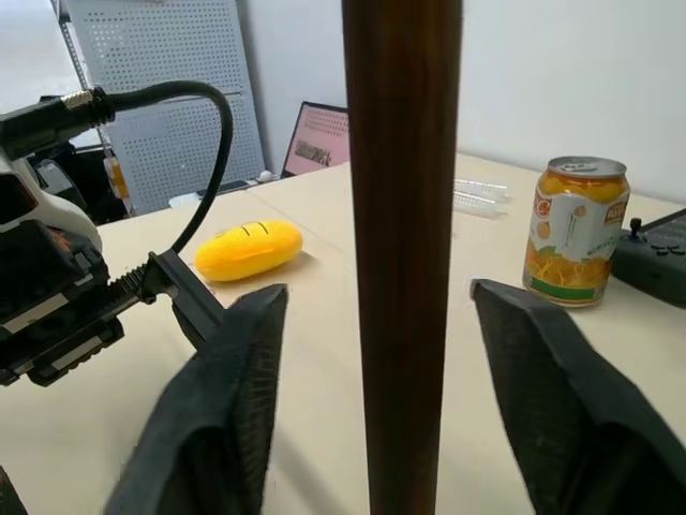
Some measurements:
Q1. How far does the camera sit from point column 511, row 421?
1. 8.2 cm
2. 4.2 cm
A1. 1.

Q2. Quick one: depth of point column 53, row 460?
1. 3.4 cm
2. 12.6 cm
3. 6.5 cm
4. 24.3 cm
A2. 4.

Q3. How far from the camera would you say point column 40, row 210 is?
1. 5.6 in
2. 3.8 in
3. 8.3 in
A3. 1.

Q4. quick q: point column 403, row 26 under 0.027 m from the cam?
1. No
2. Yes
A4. 1.

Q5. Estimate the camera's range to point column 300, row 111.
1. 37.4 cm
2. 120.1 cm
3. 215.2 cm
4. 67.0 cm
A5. 2.

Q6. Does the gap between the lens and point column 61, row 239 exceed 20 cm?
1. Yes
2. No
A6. 2.

